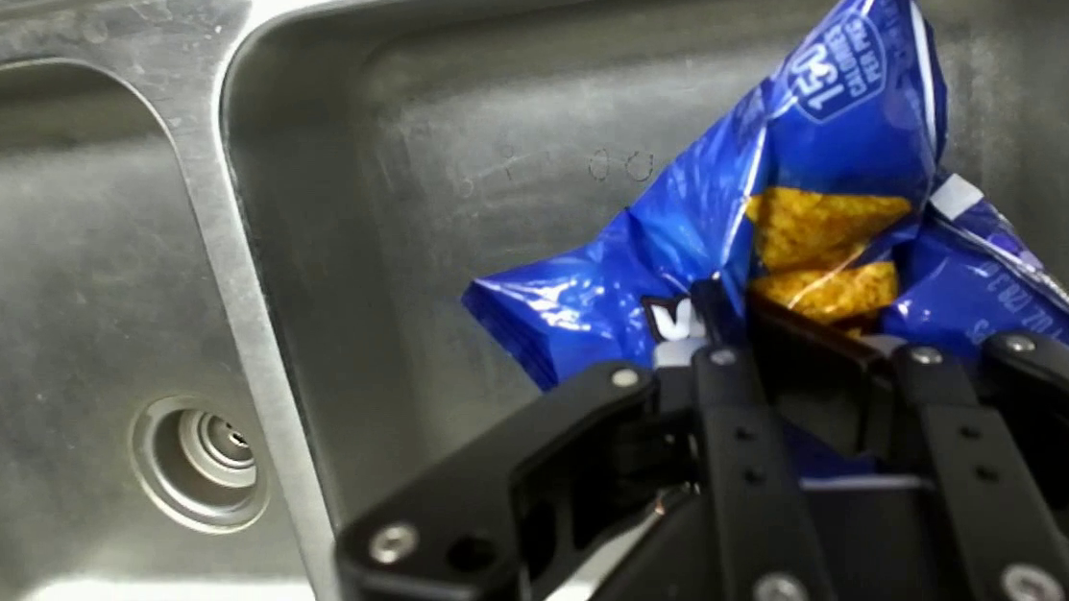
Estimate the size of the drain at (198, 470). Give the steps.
Real size ≈ 11.6 cm
Edge pixels: (163, 400), (229, 531)
Apparent size = √((229 - 163)² + (531 - 400)²) = 147 px
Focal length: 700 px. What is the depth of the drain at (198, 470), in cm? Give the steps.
Depth = focal length · real size / apparent size = 700 · 11.6 / 147 = 55.2 cm
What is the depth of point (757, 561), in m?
0.074
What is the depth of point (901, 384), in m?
0.110
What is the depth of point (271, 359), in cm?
32.9
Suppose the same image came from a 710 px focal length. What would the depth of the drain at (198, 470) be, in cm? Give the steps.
Depth = focal length · real size / apparent size = 710 · 11.6 / 147 = 56.0 cm
